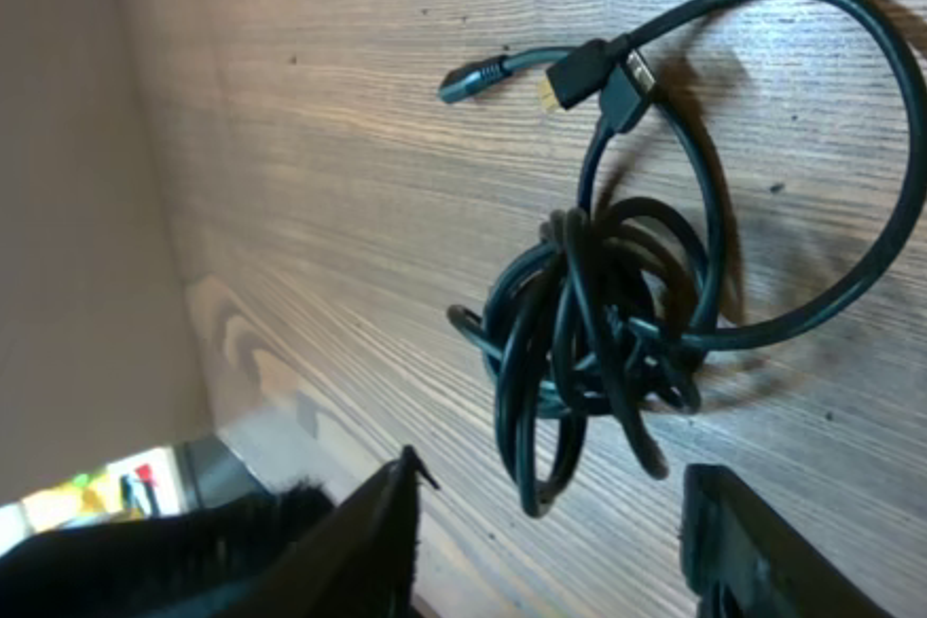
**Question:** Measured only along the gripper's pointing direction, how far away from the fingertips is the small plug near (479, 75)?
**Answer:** Roughly 21.3 cm.

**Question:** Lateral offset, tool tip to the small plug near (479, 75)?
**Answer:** It's 3.5 cm to the left.

